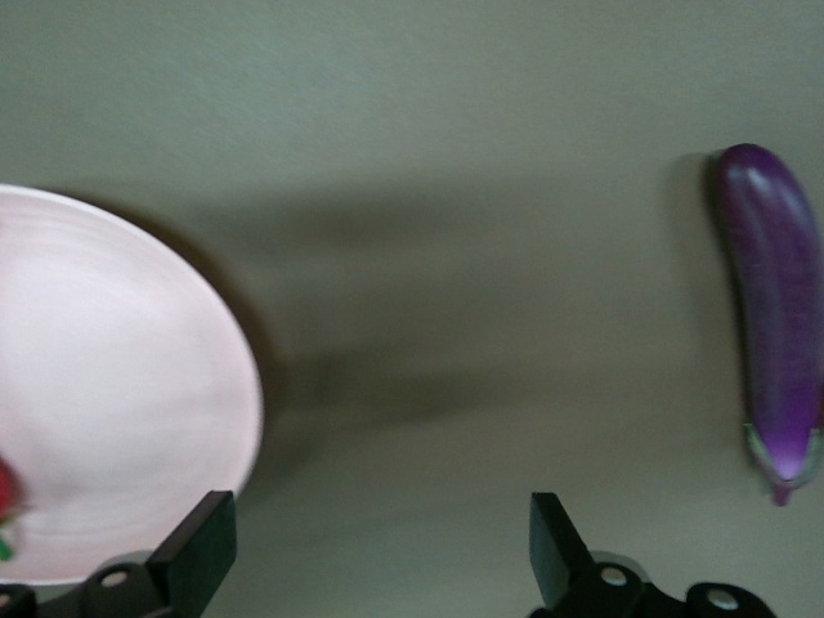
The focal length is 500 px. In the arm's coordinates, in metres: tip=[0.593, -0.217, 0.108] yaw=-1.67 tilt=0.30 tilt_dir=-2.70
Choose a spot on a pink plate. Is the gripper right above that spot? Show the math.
Pink plate: at (116, 386)
Where the gripper would land: (362, 358)
Error right in the picture ≈ -0.124 m
Error up in the picture ≈ 0.000 m
Picture right, in the arm's axes = (cos(yaw), sin(yaw)) = (cos(-1.67), sin(-1.67)) = (-0.099, -0.995)
Picture up, in the arm's axes = (-sin(yaw), cos(yaw)) = (0.995, -0.099)
Move = error right · picture right + error up · picture up = -0.124 · (-0.099, -0.995) + 0.000 · (0.995, -0.099) = (0.012, 0.123) m
Goal = tip + move = (0.593, -0.217) + (0.012, 0.123) = (0.605, -0.094) m
Length of the move = √(0.012² + 0.123²) = 0.124 m
Lined up (within 0.02 m)? 0.124 ≥ 0.02, so no
